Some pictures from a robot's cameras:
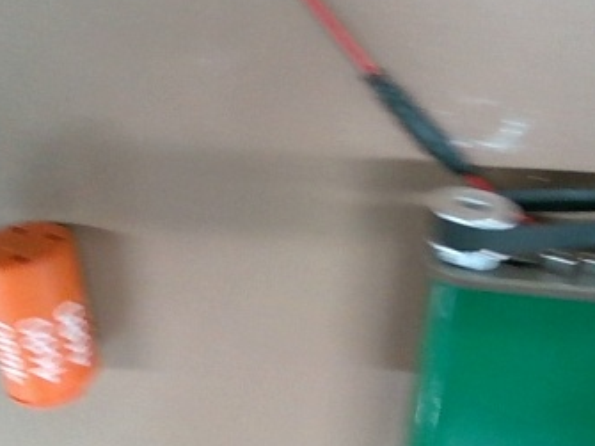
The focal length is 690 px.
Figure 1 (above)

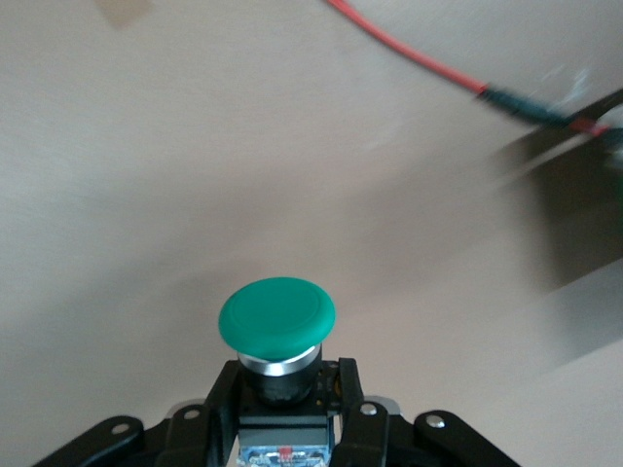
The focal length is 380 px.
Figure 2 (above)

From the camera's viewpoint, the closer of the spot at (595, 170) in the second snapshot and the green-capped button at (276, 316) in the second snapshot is the green-capped button at (276, 316) in the second snapshot.
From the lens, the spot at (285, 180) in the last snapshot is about 9 in away.
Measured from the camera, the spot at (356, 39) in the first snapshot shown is 11 in away.
